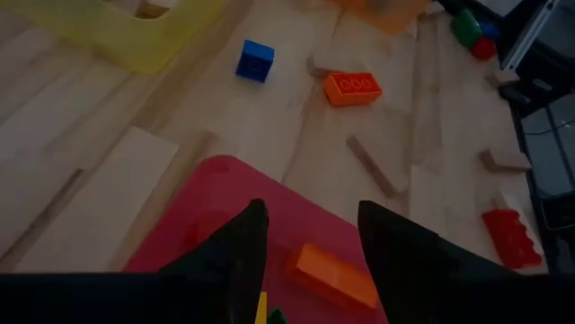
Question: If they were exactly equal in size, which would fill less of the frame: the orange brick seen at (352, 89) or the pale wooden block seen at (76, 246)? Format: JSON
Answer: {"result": "the orange brick"}

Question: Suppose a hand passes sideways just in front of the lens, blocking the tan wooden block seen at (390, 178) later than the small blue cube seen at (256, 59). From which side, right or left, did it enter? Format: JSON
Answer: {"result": "left"}

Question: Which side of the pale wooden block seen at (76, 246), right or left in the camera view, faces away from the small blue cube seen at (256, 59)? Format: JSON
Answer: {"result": "left"}

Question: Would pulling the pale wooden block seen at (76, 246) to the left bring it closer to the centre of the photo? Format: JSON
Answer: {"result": "no"}

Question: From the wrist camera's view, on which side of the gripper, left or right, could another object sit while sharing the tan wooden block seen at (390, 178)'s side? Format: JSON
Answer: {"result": "right"}

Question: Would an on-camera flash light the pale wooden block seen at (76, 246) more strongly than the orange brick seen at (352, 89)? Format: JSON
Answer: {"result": "yes"}

